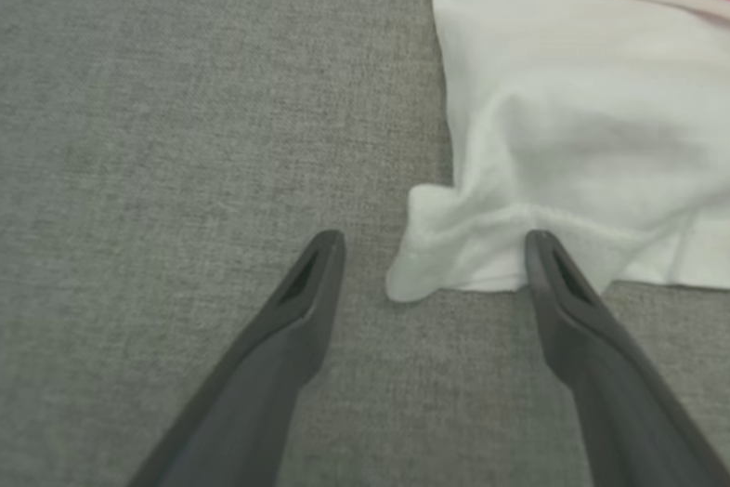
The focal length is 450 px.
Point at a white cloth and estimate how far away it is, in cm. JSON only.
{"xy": [658, 135], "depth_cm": 9.6}
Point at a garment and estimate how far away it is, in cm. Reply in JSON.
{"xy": [728, 63], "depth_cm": 10.5}
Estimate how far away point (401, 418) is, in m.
0.09
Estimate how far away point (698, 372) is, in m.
0.10
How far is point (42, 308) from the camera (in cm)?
9.4
